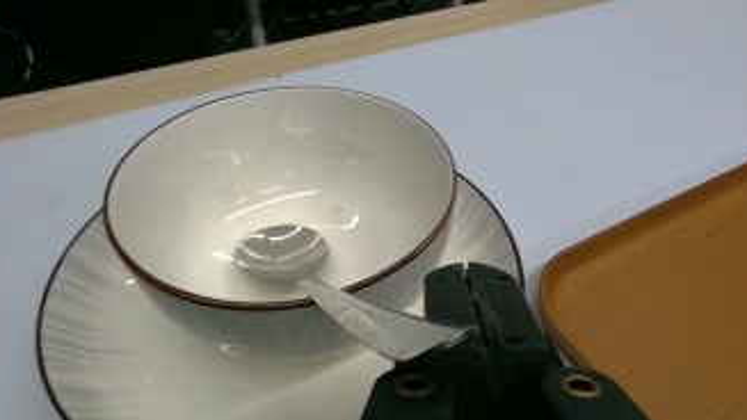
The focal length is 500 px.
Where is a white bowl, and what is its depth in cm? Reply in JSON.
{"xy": [320, 158], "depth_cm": 21.0}
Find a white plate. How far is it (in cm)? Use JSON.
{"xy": [174, 402], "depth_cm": 17.5}
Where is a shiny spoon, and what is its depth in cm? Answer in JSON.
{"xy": [282, 252], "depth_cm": 19.9}
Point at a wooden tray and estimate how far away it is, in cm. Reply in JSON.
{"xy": [729, 302], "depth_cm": 22.8}
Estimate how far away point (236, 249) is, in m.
0.197
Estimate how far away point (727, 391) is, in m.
0.196
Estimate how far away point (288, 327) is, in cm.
13.7
